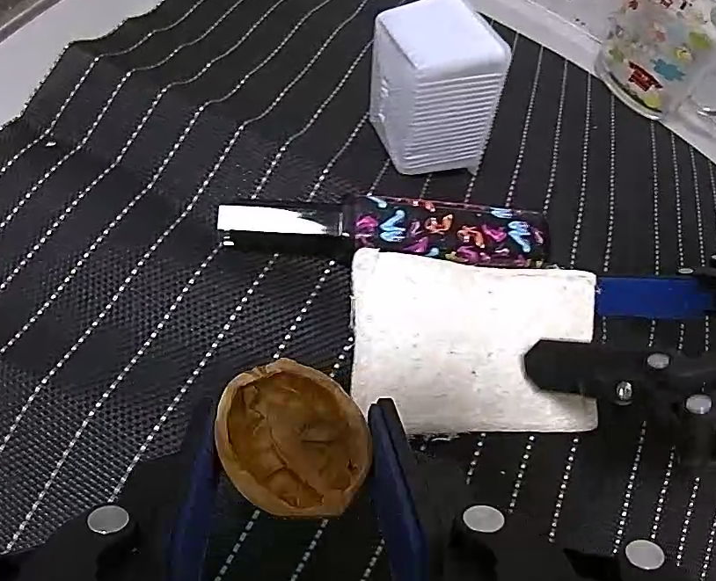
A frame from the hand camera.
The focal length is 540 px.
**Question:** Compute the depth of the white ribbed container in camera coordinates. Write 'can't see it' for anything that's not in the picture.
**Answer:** About 19.5 centimeters

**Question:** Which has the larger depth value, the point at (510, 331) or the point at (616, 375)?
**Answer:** The point at (510, 331)

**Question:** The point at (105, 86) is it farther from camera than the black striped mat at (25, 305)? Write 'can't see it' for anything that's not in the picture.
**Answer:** Yes

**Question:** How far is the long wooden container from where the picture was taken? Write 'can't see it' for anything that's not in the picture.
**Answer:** can't see it

